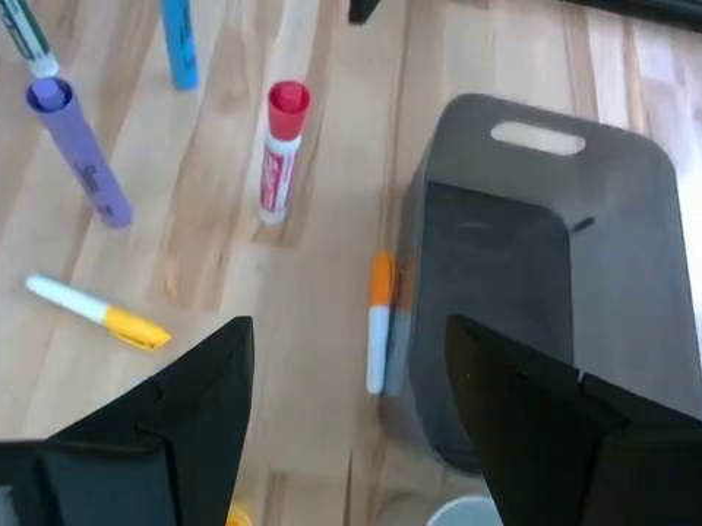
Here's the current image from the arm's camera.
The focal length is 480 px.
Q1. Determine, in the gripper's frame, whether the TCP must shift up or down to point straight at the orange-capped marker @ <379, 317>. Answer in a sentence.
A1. For pointing at the orange-capped marker @ <379, 317>, the required vertical shift in gripper coordinates is down.

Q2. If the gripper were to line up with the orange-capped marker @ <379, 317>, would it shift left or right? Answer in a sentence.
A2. To grasp the orange-capped marker @ <379, 317>, the jaws have to slide right.

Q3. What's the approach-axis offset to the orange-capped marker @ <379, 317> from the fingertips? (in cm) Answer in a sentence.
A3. The remaining forward travel before the fingers are even with the orange-capped marker @ <379, 317> is 16.1 centimeters.

